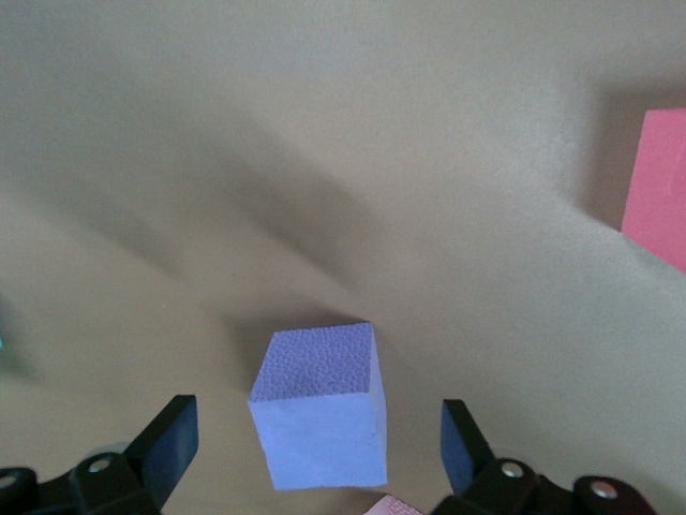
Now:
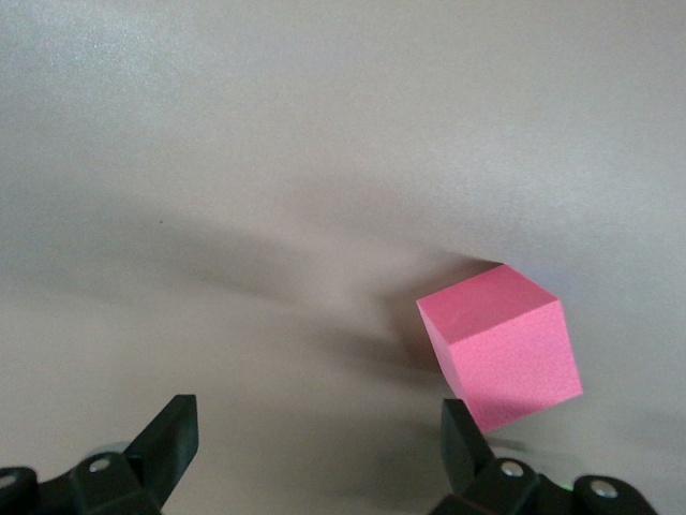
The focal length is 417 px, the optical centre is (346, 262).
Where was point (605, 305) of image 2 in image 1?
out of view
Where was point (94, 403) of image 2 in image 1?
[188, 107]
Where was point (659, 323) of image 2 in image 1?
out of view
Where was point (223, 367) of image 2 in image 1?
[363, 115]
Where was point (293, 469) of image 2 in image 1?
[384, 288]
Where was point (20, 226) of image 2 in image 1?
out of view
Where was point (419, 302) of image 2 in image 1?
[652, 114]
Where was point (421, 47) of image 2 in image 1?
out of view
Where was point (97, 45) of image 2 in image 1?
out of view
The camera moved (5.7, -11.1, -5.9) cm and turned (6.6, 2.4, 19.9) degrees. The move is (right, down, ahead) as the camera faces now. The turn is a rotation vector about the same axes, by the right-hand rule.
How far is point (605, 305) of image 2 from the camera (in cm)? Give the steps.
In image 1: out of view, so can't triangulate
Depth ≈ 27.3 cm
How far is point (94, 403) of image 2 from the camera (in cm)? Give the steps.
In image 1: (188, 107)
Lens distortion: small
Corrected for the turn = (188, 107) rotated by (-6.6, -2.4, -19.9) degrees = (138, 221)
Disparity in y = 221 - 403 = -182 px
Pixels from centre = 221 - 262 = -41 px
Depth = (focal length * move down - pixels from centre * move ahead) / disparity = (417 * (-11.1) - (-41) * (-5.9)) / (-182) = (-4628.7 - 241.9) / (-182) = -4870.6 / (-182) = 26.8 cm
